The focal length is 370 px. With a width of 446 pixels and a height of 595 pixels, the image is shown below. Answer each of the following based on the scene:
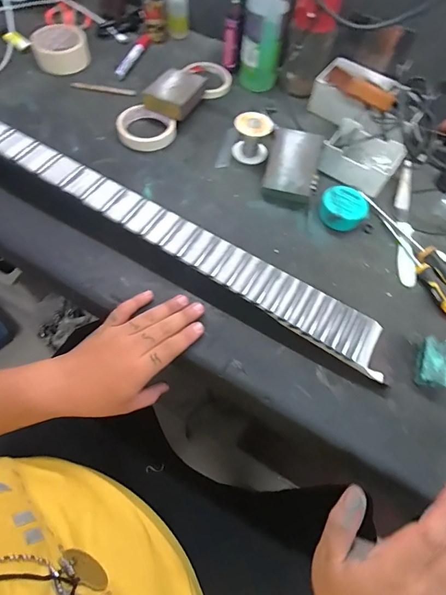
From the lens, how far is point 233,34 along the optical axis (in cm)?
64.7

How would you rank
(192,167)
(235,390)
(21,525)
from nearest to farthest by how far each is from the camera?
(21,525) < (192,167) < (235,390)

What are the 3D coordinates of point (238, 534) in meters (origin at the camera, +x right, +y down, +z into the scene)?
(0.020, 0.320, 0.497)

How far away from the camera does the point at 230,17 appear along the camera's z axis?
0.642 metres

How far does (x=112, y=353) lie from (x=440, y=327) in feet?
1.339

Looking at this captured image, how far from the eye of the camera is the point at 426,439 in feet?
1.340

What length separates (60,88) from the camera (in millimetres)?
644

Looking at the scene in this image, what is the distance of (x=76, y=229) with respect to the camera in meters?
0.506

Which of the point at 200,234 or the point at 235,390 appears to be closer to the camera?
the point at 200,234

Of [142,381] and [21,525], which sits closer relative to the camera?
[21,525]

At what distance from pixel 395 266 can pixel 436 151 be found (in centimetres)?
27.5

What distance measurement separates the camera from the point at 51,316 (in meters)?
1.202

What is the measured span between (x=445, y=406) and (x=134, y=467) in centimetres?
43.1

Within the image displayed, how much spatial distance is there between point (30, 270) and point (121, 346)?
0.701 feet

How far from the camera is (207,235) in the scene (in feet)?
1.564

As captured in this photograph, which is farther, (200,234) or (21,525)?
(200,234)

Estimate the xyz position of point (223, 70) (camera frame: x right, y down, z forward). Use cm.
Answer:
(0.2, -43.1, 69.8)

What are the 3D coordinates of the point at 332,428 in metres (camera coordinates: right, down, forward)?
(0.121, 0.145, 0.407)

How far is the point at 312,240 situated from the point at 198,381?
0.679 m

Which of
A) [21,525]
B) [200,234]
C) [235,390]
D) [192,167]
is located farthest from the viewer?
[235,390]

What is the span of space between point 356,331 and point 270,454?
2.324 ft

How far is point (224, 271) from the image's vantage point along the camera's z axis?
45.3 cm

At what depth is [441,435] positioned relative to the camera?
414mm
